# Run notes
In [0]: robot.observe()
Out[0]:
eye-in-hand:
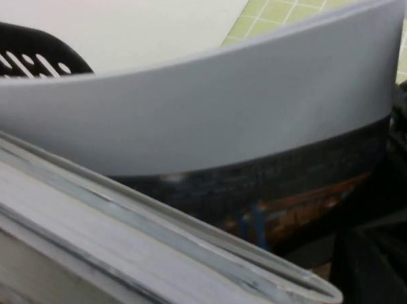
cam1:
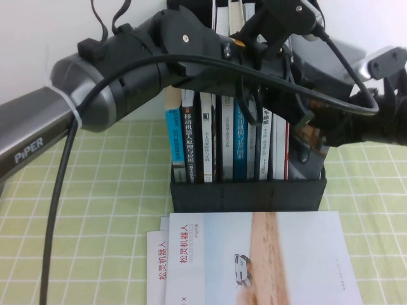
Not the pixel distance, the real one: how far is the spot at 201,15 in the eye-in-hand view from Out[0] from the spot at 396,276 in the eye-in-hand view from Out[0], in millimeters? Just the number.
527
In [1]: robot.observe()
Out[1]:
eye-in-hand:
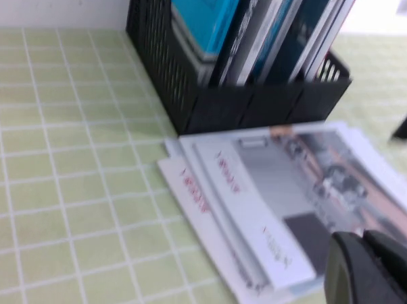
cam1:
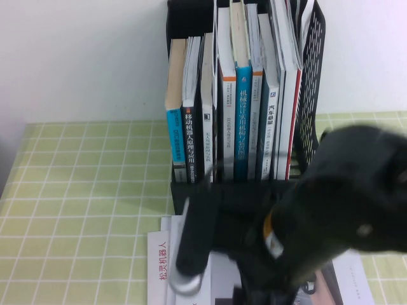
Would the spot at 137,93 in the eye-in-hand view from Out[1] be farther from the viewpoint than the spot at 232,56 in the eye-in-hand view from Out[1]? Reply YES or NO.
YES
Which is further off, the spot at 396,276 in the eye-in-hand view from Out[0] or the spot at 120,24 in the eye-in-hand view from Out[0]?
spot at 120,24 in the eye-in-hand view from Out[0]
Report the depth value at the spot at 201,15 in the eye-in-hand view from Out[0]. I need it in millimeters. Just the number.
567
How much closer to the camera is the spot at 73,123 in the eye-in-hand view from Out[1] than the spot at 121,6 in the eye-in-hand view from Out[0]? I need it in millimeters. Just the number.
91
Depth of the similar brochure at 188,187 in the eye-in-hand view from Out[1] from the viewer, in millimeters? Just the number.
477
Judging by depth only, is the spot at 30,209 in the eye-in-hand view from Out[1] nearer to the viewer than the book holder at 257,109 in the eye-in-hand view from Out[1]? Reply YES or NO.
YES
